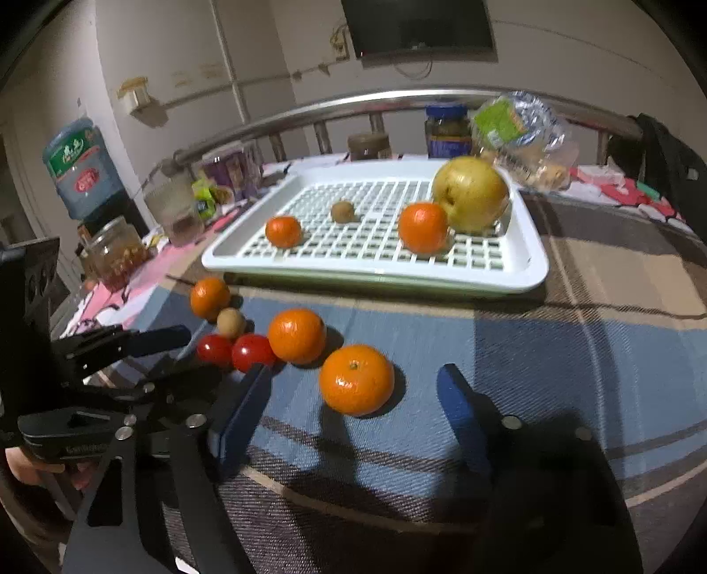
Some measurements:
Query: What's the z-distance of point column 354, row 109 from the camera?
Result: roughly 50.3 centimeters
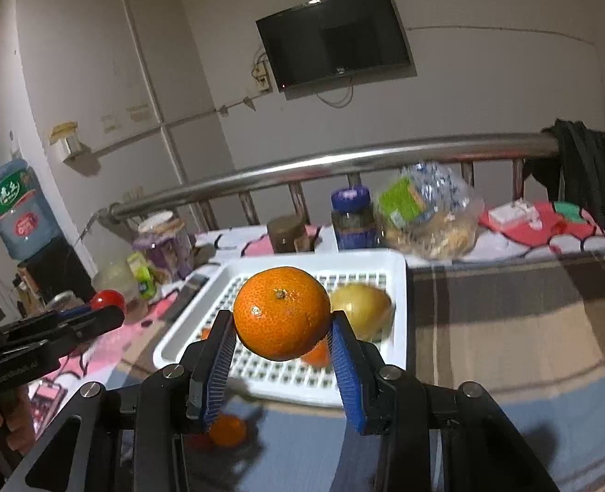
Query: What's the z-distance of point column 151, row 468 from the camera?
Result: roughly 3.9 centimeters
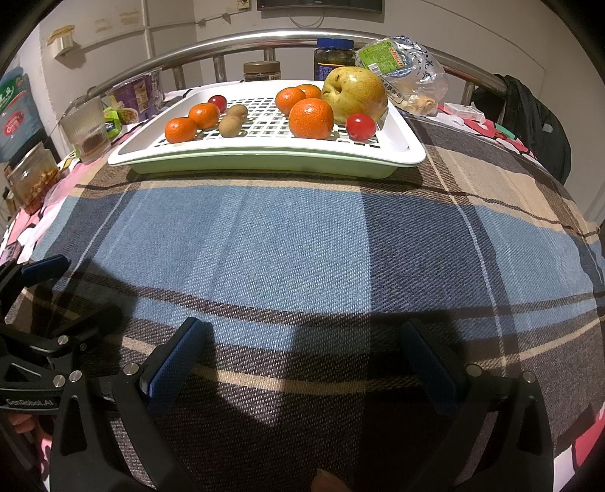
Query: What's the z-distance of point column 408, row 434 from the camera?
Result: roughly 7.5 centimeters
